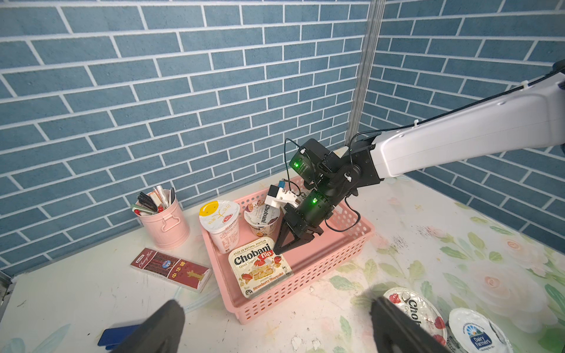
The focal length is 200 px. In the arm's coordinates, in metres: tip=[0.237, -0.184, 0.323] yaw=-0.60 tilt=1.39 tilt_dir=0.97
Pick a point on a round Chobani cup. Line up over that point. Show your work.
Round Chobani cup: pixel (262, 216)
Going straight down, the gripper lands: below the picture
Error right in the picture ≈ -0.038 m
Error up in the picture ≈ 0.317 m
Picture right, in the arm's axes = (cos(yaw), sin(yaw)) = (cos(-0.60), sin(-0.60)) = (0.825, -0.565)
Picture up, in the arm's axes = (-sin(yaw), cos(yaw)) = (0.565, 0.825)
Move = error right × picture right + error up × picture up = -0.038 × (0.825, -0.565) + 0.317 × (0.565, 0.825) = (0.148, 0.283) m
New position = tip + move = (0.237, -0.184) + (0.148, 0.283) = (0.385, 0.099) m
Distance to move = √(0.148² + 0.283²) = 0.319 m
Lined up before the move (within 0.02 m)? 0.319 ≥ 0.02, so no
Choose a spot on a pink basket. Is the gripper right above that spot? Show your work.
Pink basket: pixel (336, 240)
Going straight down, the gripper lands: below the picture
Error right in the picture ≈ 0.152 m
Error up in the picture ≈ 0.281 m
Picture right, in the arm's axes = (cos(yaw), sin(yaw)) = (cos(-0.60), sin(-0.60)) = (0.825, -0.565)
Picture up, in the arm's axes = (-sin(yaw), cos(yaw)) = (0.565, 0.825)
Move = error right × picture right + error up × picture up = 0.152 × (0.825, -0.565) + 0.281 × (0.565, 0.825) = (0.284, 0.146) m
New position = tip + move = (0.237, -0.184) + (0.284, 0.146) = (0.521, -0.038) m
Distance to move = √(0.284² + 0.146²) = 0.319 m
Lined up (within 0.02 m)? 0.319 ≥ 0.02, so no
